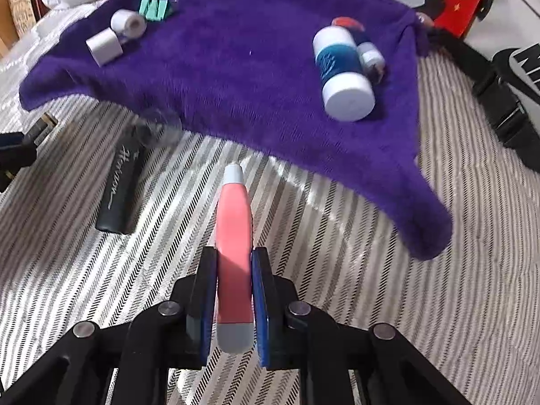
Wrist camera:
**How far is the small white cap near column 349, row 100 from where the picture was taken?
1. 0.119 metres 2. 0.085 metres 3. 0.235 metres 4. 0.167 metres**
4

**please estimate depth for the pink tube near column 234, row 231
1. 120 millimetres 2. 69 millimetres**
1

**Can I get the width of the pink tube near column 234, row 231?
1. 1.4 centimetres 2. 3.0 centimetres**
1

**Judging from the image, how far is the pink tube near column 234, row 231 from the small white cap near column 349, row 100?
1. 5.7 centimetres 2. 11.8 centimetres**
2

